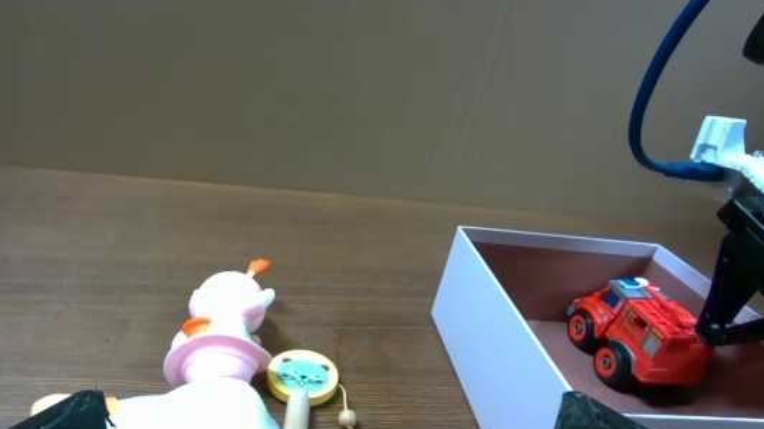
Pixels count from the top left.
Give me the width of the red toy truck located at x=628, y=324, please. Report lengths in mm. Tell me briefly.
Around 94 millimeters across.
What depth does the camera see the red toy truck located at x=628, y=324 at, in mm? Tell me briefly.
Roughly 360 millimeters.
